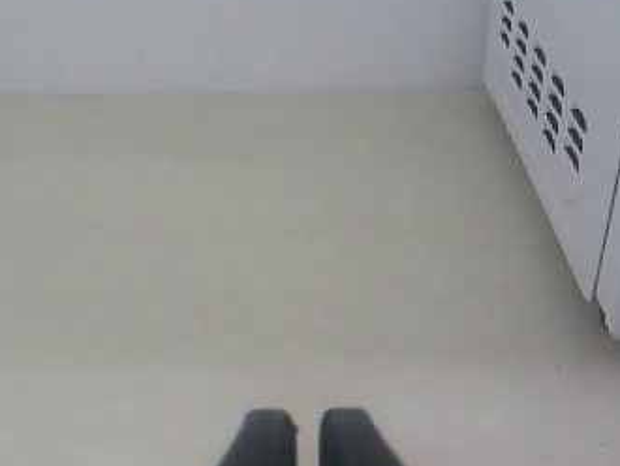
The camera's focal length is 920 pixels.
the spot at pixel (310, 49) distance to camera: 0.66 m
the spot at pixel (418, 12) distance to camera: 0.64 m
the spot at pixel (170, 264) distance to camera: 0.49 m
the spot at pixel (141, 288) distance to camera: 0.47 m
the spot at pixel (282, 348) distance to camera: 0.43 m
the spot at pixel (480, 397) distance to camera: 0.40 m
